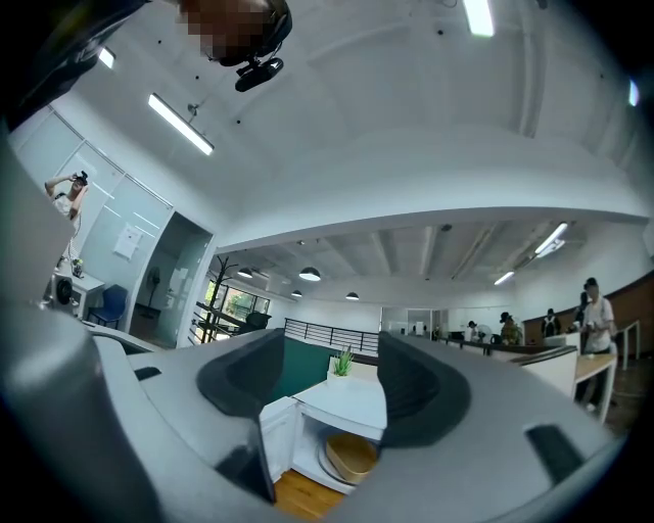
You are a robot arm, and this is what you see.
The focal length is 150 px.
From where the picture was taken, the spot at pixel (245, 271) is about 5.01 m away.
The depth at the spot at pixel (194, 298) is 2.33 m.
Ranking the spot at pixel (454, 246) and the spot at pixel (205, 144) by depth, the farther comes out as the spot at pixel (454, 246).
The camera sees the spot at pixel (421, 205) at a depth of 1.22 m.
The z-distance from the camera to the spot at pixel (354, 145) is 2.07 m.
